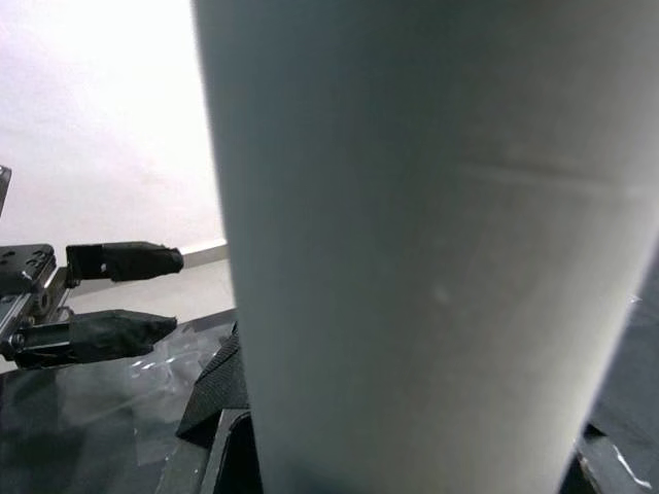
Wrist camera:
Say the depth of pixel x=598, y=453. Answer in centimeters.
approximately 6.3 centimeters
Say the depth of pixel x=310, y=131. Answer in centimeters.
approximately 4.1 centimeters
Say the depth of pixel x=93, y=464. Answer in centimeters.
approximately 25.1 centimeters
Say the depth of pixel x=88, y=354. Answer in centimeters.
approximately 21.3 centimeters
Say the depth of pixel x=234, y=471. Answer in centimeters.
approximately 6.2 centimeters
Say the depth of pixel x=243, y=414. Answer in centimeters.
approximately 6.5 centimeters
